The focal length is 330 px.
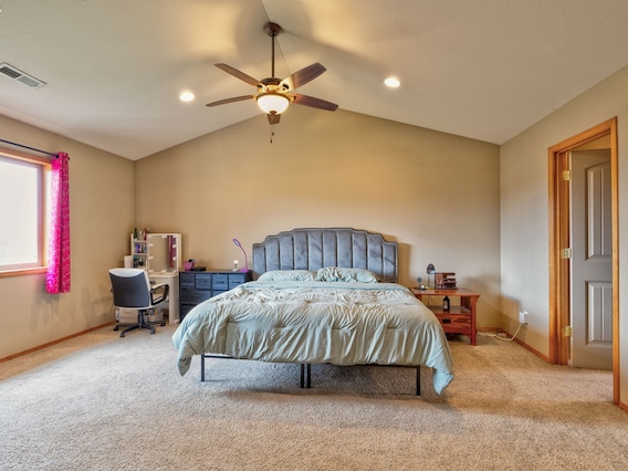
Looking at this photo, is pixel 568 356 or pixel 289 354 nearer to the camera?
pixel 289 354

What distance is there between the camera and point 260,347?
8.60ft

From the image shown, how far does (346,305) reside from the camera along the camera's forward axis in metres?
2.78

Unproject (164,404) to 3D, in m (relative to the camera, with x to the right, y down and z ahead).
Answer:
(-1.17, 1.31, 2.49)

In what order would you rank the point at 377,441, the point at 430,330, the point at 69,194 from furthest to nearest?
1. the point at 69,194
2. the point at 430,330
3. the point at 377,441

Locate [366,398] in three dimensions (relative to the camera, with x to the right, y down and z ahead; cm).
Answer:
(41, 130, 260)

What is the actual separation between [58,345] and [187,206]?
8.35ft

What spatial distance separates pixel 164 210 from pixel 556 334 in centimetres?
557

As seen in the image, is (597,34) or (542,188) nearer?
(597,34)

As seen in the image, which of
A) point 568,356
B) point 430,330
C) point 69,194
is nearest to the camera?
point 430,330

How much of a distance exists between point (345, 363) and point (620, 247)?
7.46 feet

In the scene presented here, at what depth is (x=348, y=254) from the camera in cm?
477

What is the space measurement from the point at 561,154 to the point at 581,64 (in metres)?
1.09

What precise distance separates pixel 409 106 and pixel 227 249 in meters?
3.37

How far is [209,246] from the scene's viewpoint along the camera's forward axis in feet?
17.3

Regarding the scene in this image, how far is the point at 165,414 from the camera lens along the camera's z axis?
7.70 feet

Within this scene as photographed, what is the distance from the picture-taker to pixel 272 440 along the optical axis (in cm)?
205

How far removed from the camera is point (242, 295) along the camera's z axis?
10.7 ft

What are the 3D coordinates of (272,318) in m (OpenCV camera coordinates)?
(-0.34, 0.68, 2.63)

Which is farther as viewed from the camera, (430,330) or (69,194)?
(69,194)

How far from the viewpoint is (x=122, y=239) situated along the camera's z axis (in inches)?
203

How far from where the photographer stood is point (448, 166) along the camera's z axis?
188 inches

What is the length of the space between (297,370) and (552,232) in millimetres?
2962
